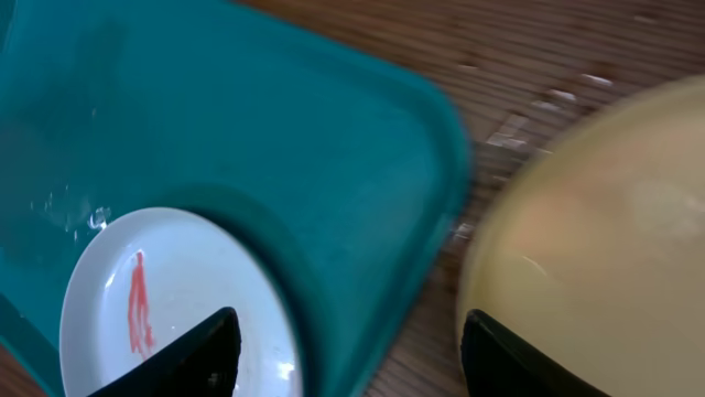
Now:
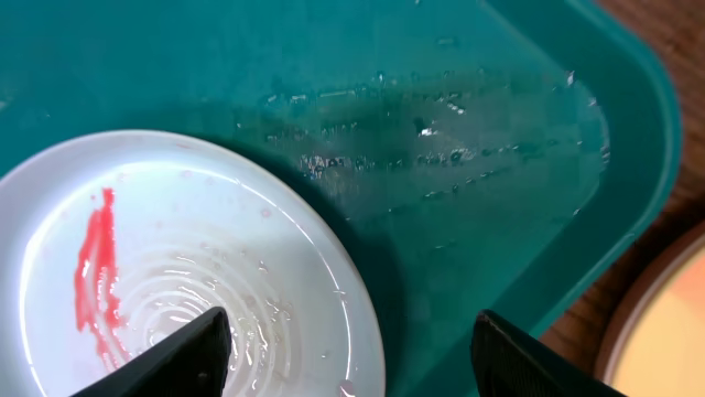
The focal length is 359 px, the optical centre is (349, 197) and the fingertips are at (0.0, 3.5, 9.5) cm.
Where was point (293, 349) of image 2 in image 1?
[255, 349]
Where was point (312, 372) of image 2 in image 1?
[269, 366]
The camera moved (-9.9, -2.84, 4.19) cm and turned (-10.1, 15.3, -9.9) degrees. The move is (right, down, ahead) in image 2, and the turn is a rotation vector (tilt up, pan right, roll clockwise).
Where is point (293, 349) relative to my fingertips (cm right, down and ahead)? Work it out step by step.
Match in image 1: (255, 349)
Lens distortion: small
Without the rotation = (255, 349) rotated by (10.1, -15.3, 9.9) degrees = (129, 265)
Parallax in x = 129 - 293 = -164 px
Pixels from centre = 129 - 349 = -220 px
Depth = (focal length * move right - pixels from centre * move ahead) / parallax = (359 * (-9.9) - (-220) * 4.19) / (-164) = (-3554.1 - (-921.8)) / (-164) = -2632.3 / (-164) = 16.1 cm
Right of the camera = (x - centre x) * depth / focal length = (293 - 349) * 16.1 / 359 = -2.5 cm
Down from the camera = (y - centre y) * depth / focal length = (349 - 197) * 16.1 / 359 = 6.8 cm
Offset = (right, down, depth) - fingertips = (-2.5, 6.8, 16.1) - (0.0, 3.5, 9.5) = (-2.5, 3.3, 6.6) cm
Would closing now pinch that exact spot? no
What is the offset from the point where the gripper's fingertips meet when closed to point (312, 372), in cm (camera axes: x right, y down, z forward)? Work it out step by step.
Match in image 1: (269, 366)
Lens distortion: small
Without the rotation = (269, 366) rotated by (10.1, -15.3, 9.9) degrees = (144, 283)
Parallax in x = 144 - 312 = -168 px
Pixels from centre = 144 - 349 = -205 px
Depth = (focal length * move right - pixels from centre * move ahead) / parallax = (359 * (-9.9) - (-205) * 4.19) / (-168) = (-3554.1 - (-858.95)) / (-168) = -2695.15 / (-168) = 16.0 cm
Right of the camera = (x - centre x) * depth / focal length = (312 - 349) * 16.0 / 359 = -1.6 cm
Down from the camera = (y - centre y) * depth / focal length = (372 - 197) * 16.0 / 359 = 7.8 cm
Offset = (right, down, depth) - fingertips = (-1.6, 7.8, 16.0) - (0.0, 3.5, 9.5) = (-1.6, 4.3, 6.5) cm
Would closing now pinch that exact spot? no
